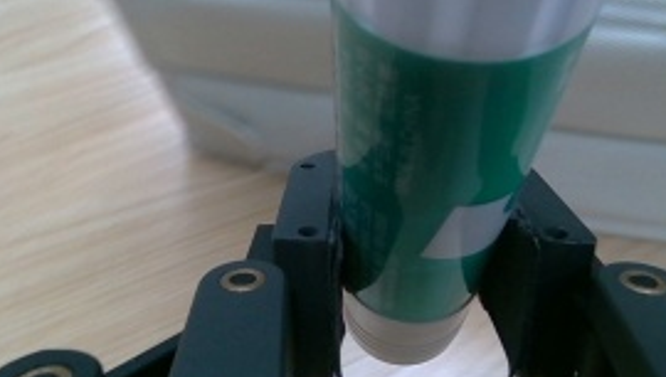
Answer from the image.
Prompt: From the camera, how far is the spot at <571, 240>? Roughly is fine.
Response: 7 centimeters

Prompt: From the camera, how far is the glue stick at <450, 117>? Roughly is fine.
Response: 5 centimeters

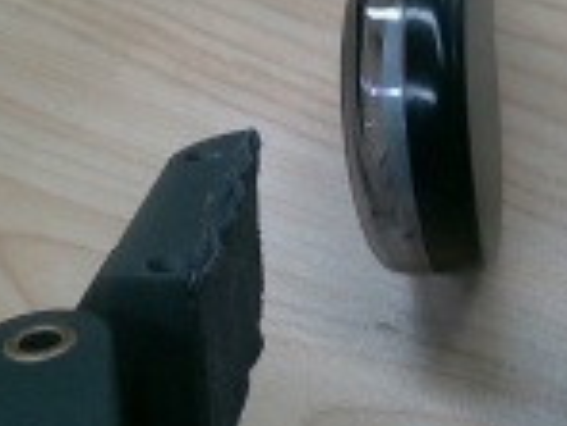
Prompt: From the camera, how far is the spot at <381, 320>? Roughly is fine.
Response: 13 centimeters

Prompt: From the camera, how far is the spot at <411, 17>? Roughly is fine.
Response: 9 centimeters

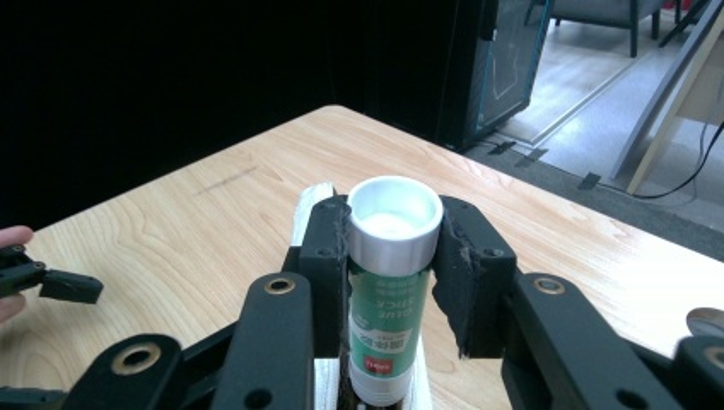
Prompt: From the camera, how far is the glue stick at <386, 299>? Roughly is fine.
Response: 10 centimeters

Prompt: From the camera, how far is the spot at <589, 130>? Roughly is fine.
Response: 175 centimeters

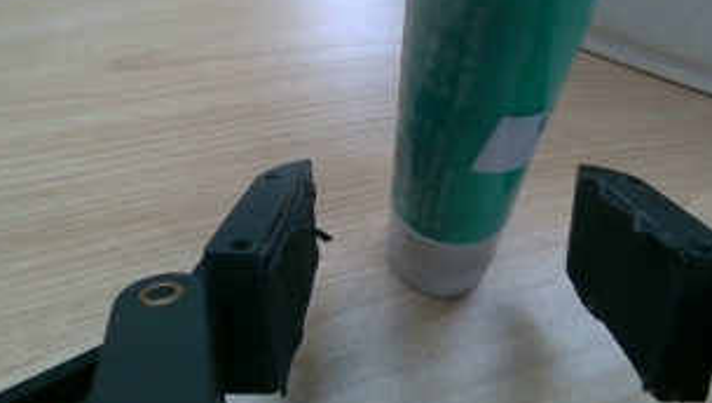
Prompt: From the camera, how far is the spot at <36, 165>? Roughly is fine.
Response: 14 centimeters

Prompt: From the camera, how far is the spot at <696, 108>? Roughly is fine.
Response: 15 centimeters

